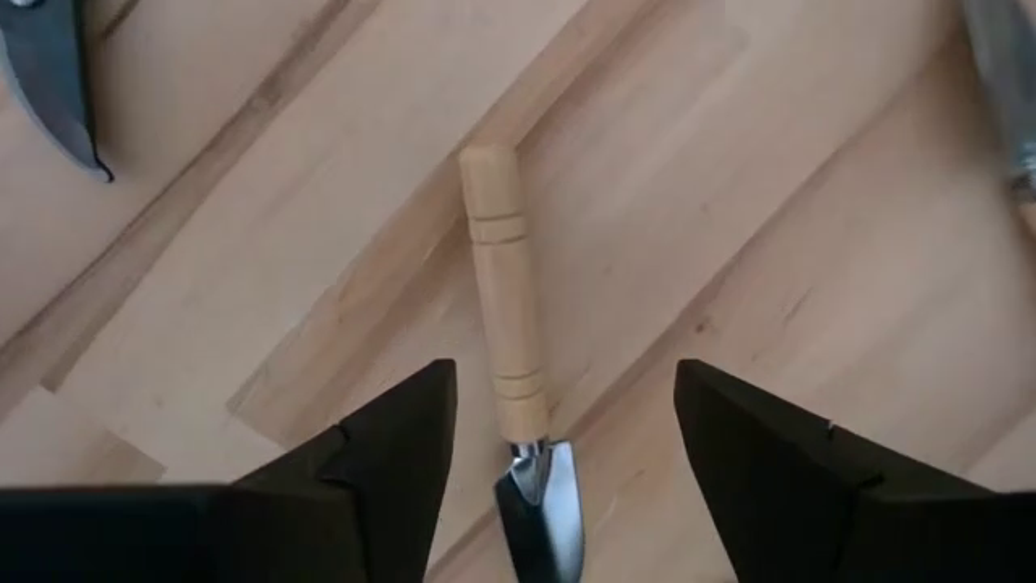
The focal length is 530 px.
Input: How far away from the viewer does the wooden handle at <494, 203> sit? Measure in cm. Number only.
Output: 15.1
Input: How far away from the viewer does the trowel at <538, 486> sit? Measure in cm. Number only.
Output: 17.8
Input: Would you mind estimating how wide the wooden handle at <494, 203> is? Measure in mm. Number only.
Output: 16
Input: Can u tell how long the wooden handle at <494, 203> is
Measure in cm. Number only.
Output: 9.4
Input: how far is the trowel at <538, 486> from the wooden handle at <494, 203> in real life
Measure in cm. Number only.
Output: 9.7
